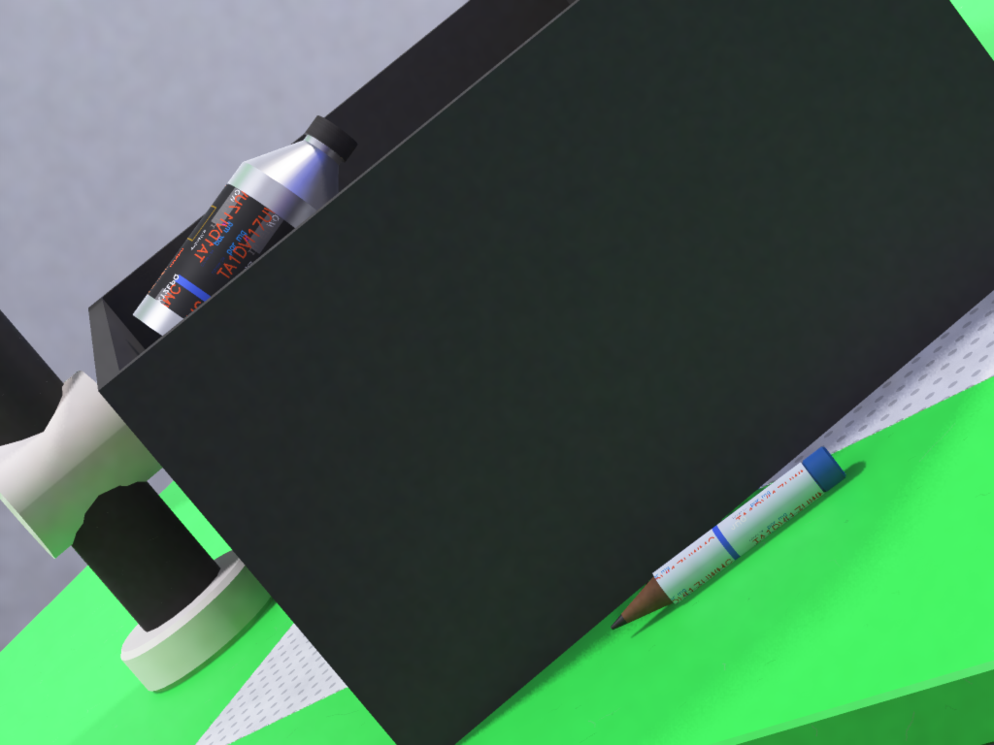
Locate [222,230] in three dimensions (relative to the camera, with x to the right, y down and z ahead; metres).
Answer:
(-0.160, -0.083, 1.346)

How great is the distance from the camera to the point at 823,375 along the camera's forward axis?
1032mm

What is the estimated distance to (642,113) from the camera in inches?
39.64

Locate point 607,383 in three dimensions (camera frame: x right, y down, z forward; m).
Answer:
(0.049, 0.005, 1.014)

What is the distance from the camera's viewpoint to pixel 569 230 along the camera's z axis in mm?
1005

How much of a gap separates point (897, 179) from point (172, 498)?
4.193 ft

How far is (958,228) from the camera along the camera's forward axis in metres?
1.038

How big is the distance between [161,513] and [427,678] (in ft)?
1.735

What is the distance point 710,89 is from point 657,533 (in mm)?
197

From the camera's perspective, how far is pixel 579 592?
1.020 metres

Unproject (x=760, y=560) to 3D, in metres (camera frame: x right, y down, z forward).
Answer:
(0.109, 0.078, 0.952)

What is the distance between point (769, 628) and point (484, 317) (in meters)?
0.203

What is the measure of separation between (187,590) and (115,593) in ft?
0.160

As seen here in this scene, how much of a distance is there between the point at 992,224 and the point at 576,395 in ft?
0.676

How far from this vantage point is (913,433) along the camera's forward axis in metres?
0.957

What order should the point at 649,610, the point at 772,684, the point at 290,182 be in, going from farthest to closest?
1. the point at 290,182
2. the point at 649,610
3. the point at 772,684

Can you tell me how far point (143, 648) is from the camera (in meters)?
1.487

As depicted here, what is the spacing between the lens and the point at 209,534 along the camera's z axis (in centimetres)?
188.7

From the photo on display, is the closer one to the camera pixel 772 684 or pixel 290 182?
pixel 772 684

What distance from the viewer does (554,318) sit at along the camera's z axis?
1.008m

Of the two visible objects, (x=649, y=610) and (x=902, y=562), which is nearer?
(x=902, y=562)

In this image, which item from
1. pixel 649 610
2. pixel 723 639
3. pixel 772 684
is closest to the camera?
pixel 772 684
